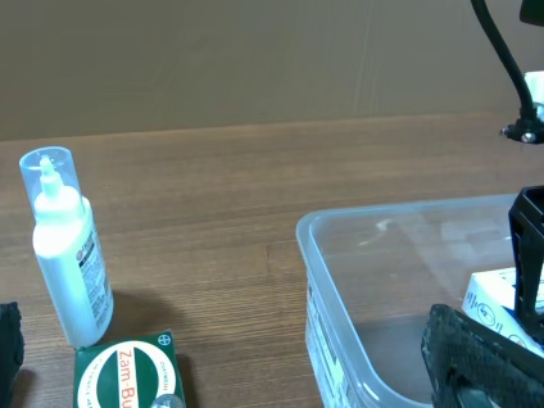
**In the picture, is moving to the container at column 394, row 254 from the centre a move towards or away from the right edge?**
towards

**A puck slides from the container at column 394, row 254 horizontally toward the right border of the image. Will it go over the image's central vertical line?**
no

